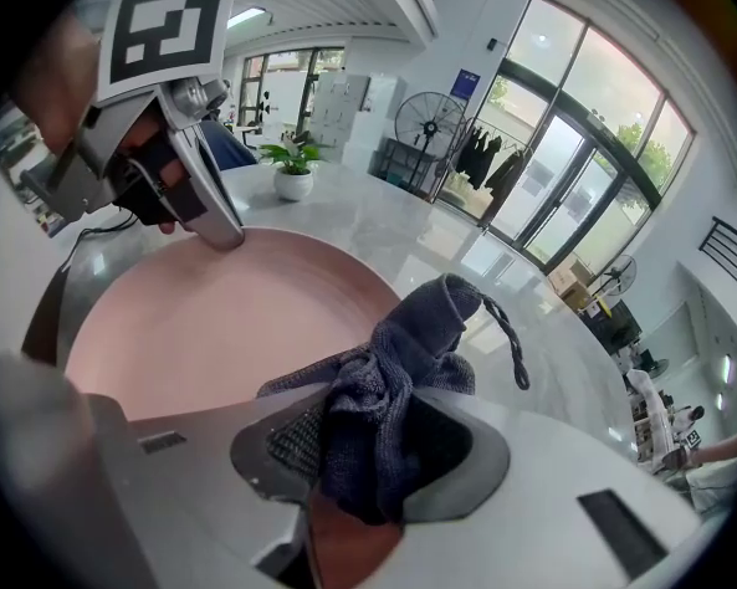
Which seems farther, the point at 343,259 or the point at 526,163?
the point at 526,163

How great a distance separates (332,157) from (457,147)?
76.85 inches

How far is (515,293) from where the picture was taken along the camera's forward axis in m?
0.30

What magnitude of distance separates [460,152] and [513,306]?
2.87m

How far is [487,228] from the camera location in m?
2.79

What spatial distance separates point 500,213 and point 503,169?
805mm

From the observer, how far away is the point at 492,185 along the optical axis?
224.4cm

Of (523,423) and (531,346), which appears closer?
(523,423)

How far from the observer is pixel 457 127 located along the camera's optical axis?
1.88 m

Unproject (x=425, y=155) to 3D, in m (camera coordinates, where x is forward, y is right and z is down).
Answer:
(2.243, 0.800, -1.960)

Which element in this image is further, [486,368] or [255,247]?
[486,368]

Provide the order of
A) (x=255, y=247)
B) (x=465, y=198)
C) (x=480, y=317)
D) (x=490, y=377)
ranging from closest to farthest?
1. (x=255, y=247)
2. (x=490, y=377)
3. (x=480, y=317)
4. (x=465, y=198)

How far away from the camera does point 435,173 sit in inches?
86.77

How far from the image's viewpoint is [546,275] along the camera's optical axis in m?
2.67

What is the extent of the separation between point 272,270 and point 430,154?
117.77 inches

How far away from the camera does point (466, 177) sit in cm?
226.6

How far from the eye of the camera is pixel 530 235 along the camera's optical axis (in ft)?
8.39

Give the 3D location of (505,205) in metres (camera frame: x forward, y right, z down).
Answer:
(2.540, 2.265, -1.482)

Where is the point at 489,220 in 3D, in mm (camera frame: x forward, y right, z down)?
(2767, 2057, -1269)

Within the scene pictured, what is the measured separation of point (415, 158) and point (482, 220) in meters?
1.54

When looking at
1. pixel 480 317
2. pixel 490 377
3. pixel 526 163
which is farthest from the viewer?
pixel 526 163

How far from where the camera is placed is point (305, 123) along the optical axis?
302.3 centimetres

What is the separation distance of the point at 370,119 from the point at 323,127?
33.89 inches
